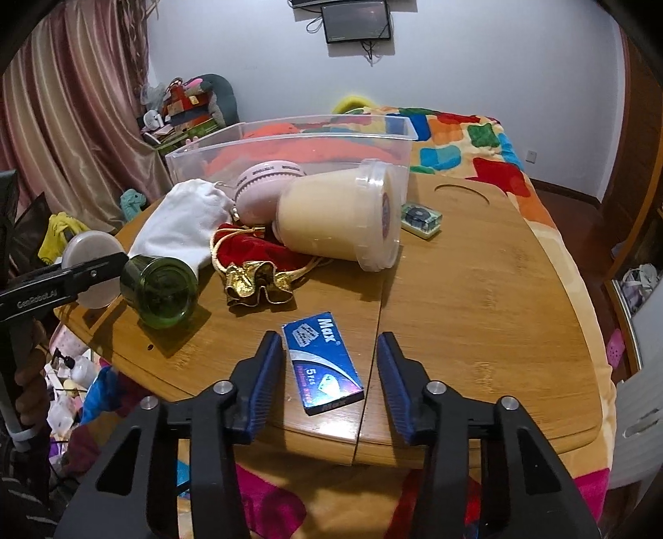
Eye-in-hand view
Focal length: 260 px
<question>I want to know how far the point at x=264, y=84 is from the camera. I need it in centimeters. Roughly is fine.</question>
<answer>Its depth is about 139 centimeters.</answer>
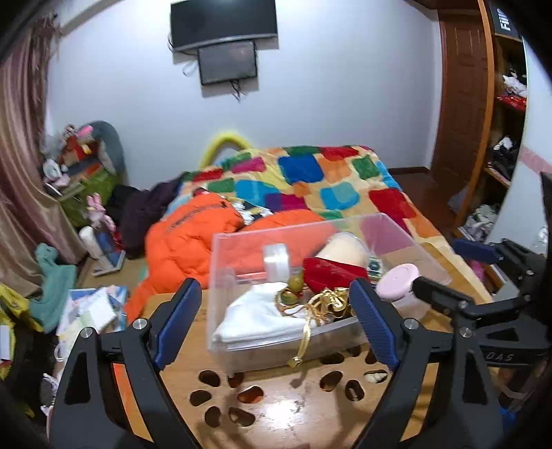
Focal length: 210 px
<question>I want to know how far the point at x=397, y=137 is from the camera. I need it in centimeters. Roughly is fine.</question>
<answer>Its depth is about 176 centimeters.</answer>
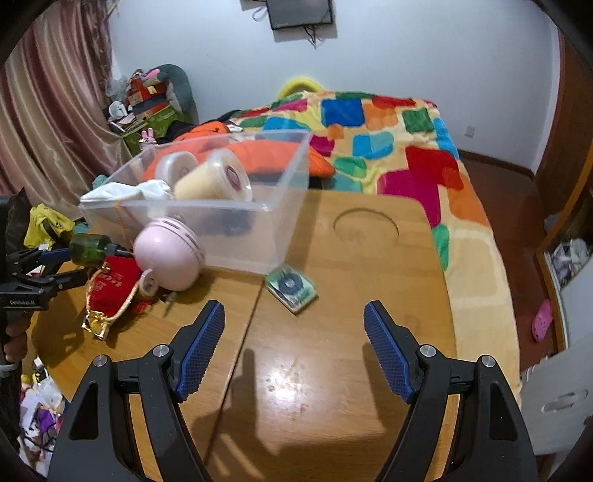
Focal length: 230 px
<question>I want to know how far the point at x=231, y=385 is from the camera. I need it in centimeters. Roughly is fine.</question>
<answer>Its depth is about 13 centimeters.</answer>
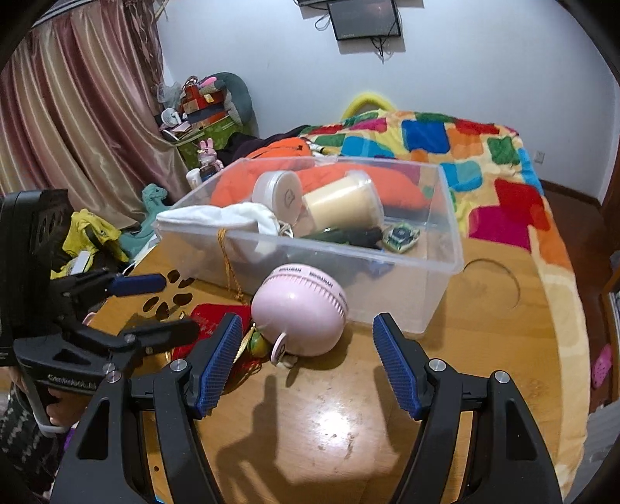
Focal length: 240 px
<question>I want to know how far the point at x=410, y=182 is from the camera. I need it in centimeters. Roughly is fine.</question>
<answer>Its depth is about 23 centimeters.</answer>
